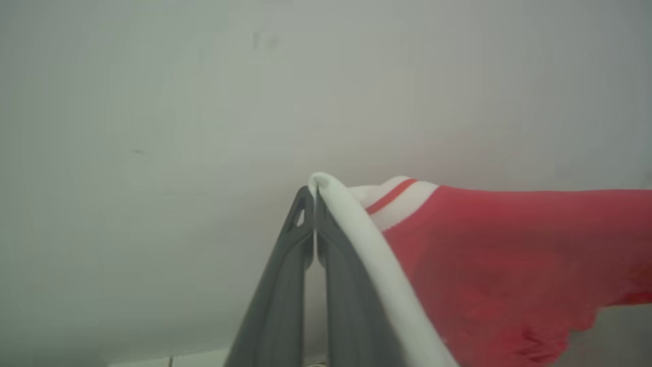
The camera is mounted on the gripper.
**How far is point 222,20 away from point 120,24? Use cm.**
I'd say 7.3 cm.

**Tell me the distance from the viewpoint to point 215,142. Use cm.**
I'd say 22.6 cm.

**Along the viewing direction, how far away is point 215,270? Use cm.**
Around 30.9 cm.

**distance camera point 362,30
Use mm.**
It's about 196 mm away.

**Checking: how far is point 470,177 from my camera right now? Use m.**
Estimated at 0.284 m.

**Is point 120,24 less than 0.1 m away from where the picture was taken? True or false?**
False

